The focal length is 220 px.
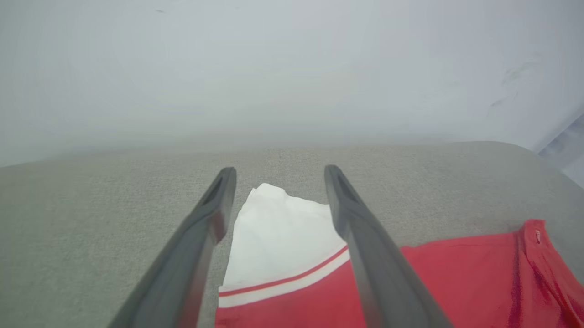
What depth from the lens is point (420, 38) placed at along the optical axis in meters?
0.45

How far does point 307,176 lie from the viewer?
341mm

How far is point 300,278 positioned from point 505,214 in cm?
33.8

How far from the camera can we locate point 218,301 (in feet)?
0.67

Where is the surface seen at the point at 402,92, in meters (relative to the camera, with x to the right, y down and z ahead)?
(0.265, -0.152, 0.526)

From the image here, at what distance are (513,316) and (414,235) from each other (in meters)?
0.12

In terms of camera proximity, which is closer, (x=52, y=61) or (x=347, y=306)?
(x=347, y=306)

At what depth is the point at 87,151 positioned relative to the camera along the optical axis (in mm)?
472

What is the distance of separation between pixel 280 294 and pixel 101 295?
0.537ft

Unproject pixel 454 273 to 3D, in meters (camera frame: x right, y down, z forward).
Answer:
(0.184, 0.132, 0.242)

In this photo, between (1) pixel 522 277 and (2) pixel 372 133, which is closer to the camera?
(1) pixel 522 277

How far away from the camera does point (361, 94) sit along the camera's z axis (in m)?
0.51

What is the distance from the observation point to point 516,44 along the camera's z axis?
1.618 feet

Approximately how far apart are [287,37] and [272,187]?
0.27 m

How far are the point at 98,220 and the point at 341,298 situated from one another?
0.922 ft

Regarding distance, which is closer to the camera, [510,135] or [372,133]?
[372,133]

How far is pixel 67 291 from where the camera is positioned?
0.627 ft

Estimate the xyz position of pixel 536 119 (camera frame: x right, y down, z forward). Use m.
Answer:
(0.804, -0.118, 0.684)

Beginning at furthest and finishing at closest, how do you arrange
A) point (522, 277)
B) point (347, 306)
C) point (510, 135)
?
point (510, 135) > point (522, 277) > point (347, 306)

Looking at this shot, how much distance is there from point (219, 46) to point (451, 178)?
46.6 cm

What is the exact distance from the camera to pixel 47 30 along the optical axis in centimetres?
32.5

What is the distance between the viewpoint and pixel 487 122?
2.143 feet

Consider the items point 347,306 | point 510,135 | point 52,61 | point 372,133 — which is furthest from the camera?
point 510,135
